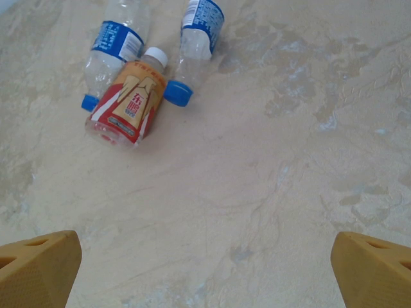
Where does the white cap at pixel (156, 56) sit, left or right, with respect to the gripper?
left
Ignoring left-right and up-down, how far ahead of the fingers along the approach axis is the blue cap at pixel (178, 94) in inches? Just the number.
8.2
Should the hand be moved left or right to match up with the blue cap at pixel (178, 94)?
left
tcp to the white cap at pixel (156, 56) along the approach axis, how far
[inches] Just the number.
10.4
